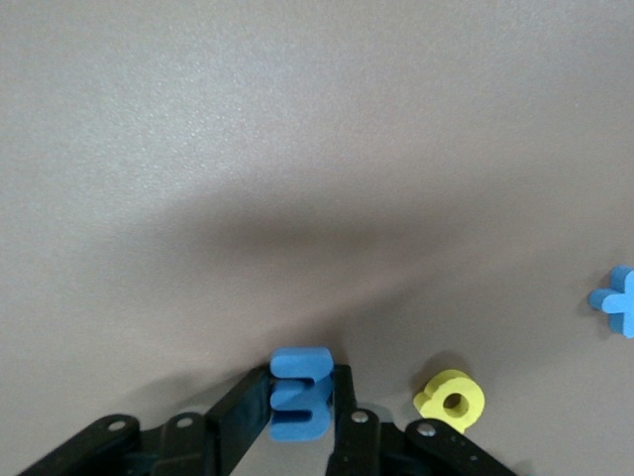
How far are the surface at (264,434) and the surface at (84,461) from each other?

7.4 cm

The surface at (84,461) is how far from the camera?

9.6 cm

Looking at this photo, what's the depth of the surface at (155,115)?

13.3 cm

